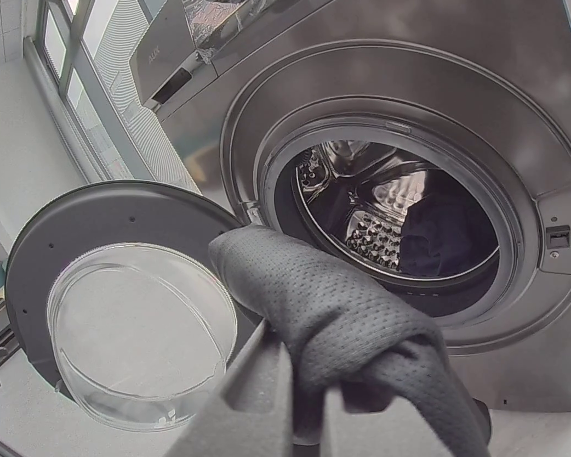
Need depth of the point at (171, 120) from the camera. The photo places the point at (171, 120) at a depth of 0.401 m.
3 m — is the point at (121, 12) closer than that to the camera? Yep
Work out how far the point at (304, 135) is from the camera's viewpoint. The point at (304, 135) appears at a camera distance of 0.273 m.
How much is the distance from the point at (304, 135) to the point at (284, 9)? The 3D distance between the point at (304, 135) and the point at (284, 9) comes to 0.123 m.
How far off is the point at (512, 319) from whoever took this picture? The depth at the point at (512, 319) is 0.282 m.
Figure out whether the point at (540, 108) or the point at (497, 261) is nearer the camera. In the depth comparison of the point at (497, 261) and the point at (540, 108), the closer one is the point at (540, 108).
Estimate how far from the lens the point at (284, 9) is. The camera sees the point at (284, 9) at a depth of 0.185 m.
